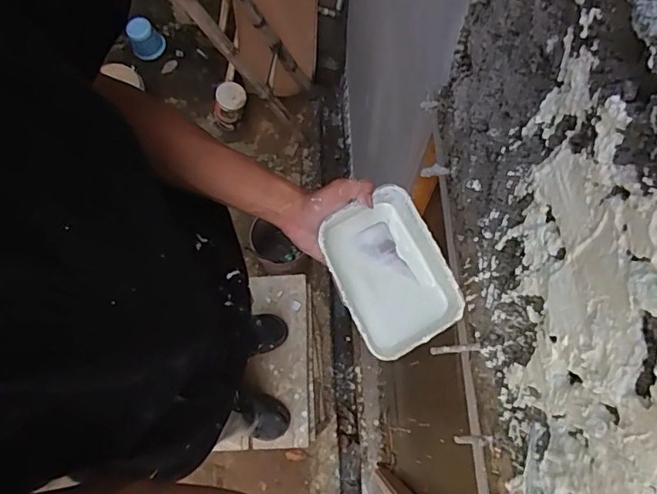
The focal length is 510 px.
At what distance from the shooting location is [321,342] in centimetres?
290.5

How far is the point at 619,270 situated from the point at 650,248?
1.64 inches

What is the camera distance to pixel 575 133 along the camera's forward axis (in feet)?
1.484

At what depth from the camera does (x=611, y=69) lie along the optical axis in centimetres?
38.0

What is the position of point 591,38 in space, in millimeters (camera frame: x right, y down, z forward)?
(211, -167, 410)

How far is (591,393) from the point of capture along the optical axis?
0.445 metres

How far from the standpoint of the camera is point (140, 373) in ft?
1.230

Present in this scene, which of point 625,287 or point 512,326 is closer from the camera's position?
point 625,287

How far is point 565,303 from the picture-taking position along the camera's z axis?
1.545ft

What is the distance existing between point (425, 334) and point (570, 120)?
265mm

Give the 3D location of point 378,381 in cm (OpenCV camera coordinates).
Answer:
(27.2, 73.5, 279.0)

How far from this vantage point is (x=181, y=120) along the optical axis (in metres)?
0.531

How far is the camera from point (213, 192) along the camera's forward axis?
561 mm

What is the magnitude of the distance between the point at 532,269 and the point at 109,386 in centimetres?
41.7

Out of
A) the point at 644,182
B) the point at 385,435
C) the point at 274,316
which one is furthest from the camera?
the point at 385,435

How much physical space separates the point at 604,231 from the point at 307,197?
298 millimetres

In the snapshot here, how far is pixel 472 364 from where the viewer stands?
734mm

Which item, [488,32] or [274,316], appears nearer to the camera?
[488,32]

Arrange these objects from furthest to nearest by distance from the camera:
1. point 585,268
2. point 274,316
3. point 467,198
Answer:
point 274,316, point 467,198, point 585,268

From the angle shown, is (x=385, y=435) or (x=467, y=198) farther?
(x=385, y=435)

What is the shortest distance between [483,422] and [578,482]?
0.784 feet

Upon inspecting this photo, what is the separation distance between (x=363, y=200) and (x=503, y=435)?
1.106 ft

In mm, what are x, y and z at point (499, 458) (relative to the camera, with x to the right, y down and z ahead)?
(218, 270, 651)
